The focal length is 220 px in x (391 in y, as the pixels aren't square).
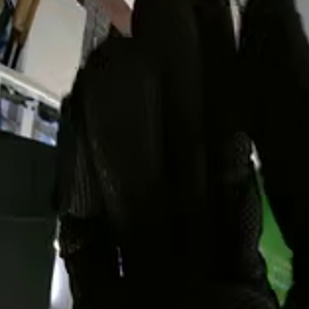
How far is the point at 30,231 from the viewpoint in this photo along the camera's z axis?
2.807 ft

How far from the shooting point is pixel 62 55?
2.103 m

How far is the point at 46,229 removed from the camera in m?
0.895

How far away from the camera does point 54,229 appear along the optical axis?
92.1 centimetres

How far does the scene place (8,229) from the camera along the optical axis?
0.809m

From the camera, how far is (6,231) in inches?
31.72

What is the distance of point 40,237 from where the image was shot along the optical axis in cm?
88.0
